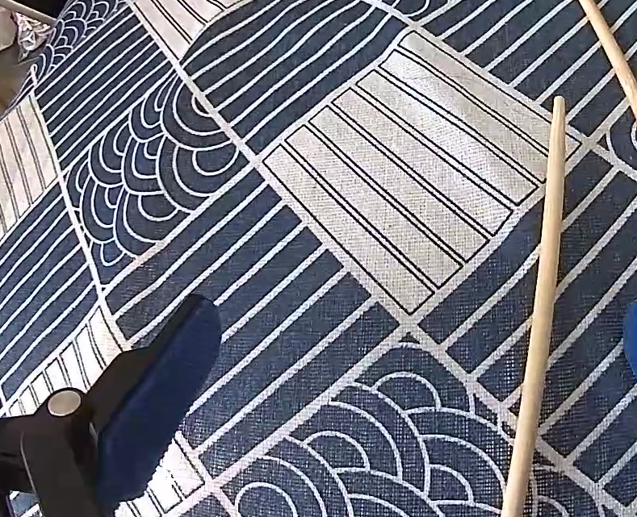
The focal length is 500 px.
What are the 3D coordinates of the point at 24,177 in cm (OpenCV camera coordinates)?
(-15.0, -3.1, 21.6)

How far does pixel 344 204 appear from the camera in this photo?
5.79 inches

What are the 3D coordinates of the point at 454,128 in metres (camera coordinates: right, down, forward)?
(0.041, -0.039, 0.141)

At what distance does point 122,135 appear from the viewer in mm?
198

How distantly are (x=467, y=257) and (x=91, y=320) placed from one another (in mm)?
131

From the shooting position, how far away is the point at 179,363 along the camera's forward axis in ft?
0.323

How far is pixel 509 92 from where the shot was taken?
14.0 cm

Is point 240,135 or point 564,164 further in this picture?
point 240,135

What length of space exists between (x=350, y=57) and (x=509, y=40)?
5.7cm

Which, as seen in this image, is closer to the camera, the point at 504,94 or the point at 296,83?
the point at 504,94

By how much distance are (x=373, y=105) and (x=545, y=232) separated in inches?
2.78

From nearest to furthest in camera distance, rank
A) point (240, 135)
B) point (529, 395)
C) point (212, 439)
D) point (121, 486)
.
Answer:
point (121, 486) < point (529, 395) < point (212, 439) < point (240, 135)

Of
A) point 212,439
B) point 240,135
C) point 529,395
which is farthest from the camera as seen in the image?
point 240,135

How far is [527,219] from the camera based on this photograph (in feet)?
0.407

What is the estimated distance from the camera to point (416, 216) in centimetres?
13.7

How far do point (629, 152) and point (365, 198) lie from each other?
0.079m

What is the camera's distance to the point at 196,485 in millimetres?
134

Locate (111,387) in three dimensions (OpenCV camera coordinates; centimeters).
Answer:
(-3.8, 2.5, 8.3)

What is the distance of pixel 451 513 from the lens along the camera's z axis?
108 mm

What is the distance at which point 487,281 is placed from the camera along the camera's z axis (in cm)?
12.4

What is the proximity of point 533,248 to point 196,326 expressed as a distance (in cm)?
8.5

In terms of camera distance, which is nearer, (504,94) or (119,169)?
(504,94)

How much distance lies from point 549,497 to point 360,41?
0.522ft
